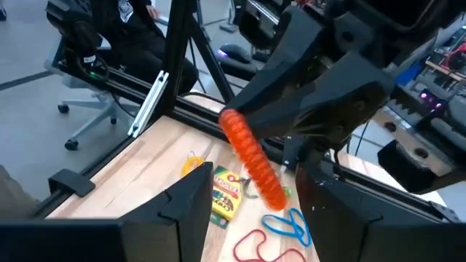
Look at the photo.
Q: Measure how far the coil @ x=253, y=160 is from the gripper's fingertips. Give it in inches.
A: ~0.4 inches
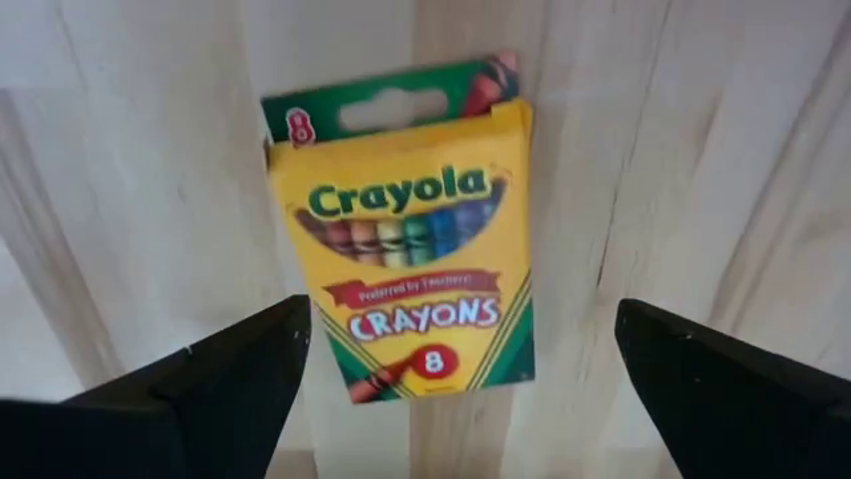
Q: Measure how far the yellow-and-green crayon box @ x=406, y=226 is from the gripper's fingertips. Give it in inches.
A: ~1.3 inches
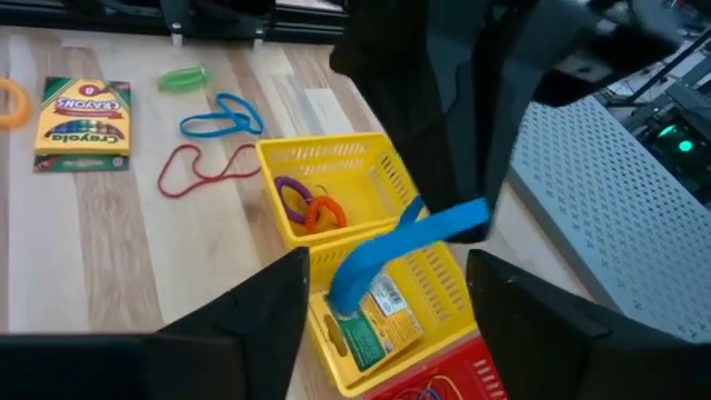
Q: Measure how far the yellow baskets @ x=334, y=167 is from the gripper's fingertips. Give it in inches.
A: ~11.9 inches
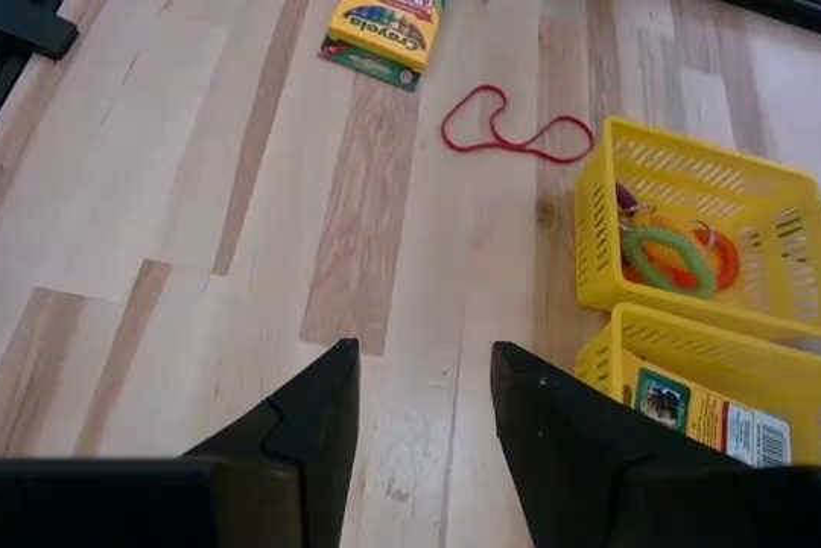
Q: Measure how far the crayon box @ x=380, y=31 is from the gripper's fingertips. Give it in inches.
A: ~11.7 inches
